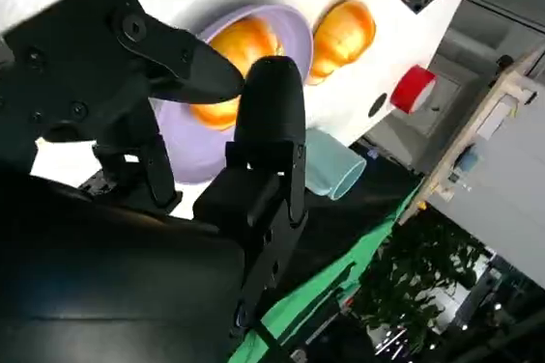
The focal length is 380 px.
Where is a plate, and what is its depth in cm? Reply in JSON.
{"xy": [295, 32], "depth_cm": 37.1}
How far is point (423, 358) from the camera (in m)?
3.915
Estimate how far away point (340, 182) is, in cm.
53.3
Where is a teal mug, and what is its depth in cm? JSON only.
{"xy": [329, 171], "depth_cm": 54.4}
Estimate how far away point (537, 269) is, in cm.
250.0
